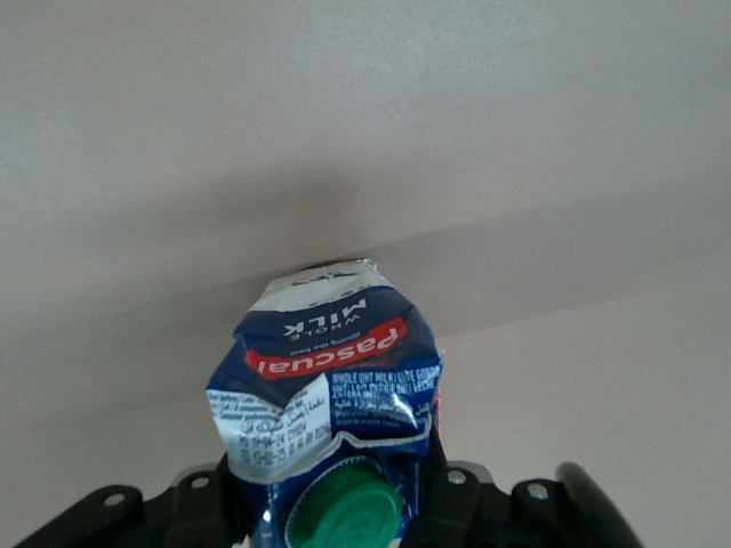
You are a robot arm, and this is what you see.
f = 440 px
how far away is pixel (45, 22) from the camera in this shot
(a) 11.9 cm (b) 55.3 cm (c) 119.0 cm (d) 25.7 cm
d

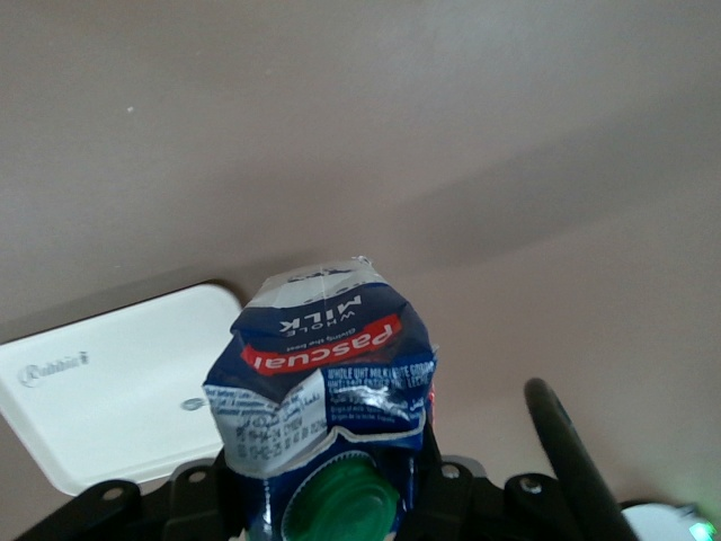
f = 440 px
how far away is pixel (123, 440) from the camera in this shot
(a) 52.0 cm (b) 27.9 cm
a

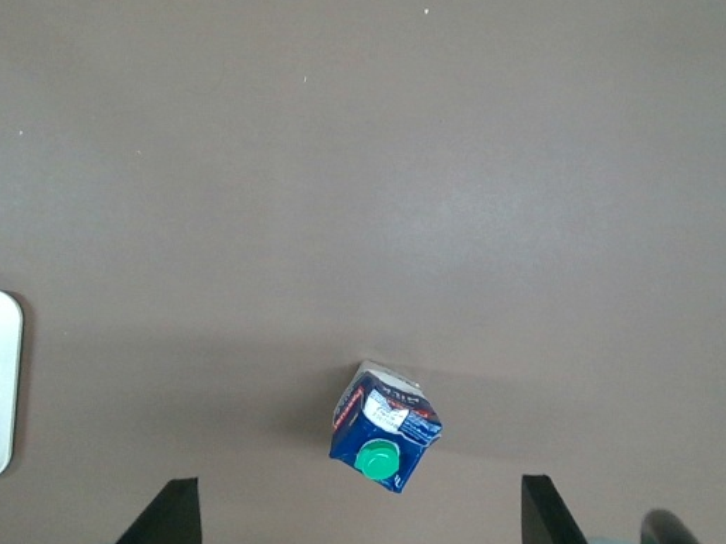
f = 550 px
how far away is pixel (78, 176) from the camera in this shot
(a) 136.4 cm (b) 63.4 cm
b

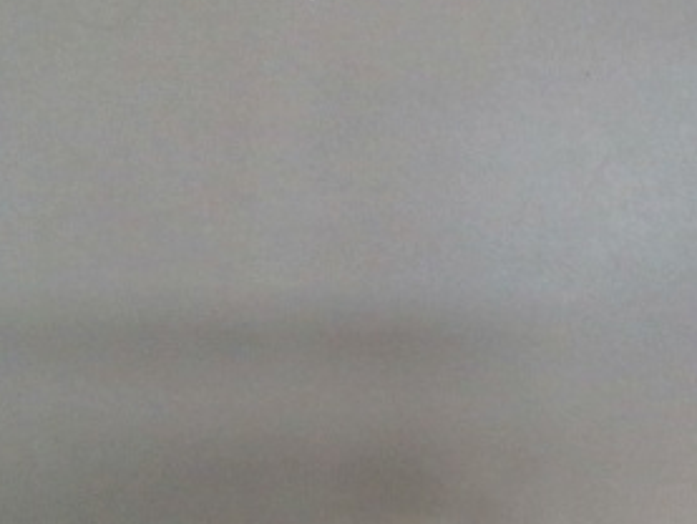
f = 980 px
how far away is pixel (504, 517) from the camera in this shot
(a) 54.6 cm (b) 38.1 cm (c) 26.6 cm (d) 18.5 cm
a

